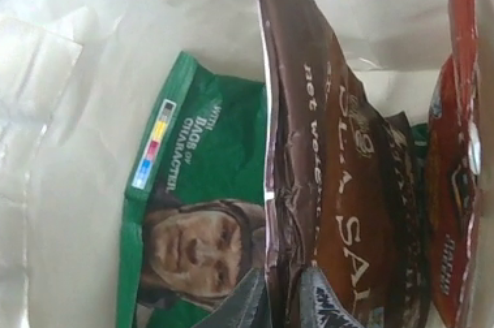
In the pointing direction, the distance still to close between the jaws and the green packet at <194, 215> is 12.9cm.
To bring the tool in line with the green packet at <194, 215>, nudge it left.
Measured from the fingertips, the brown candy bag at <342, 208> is 3.9cm away.
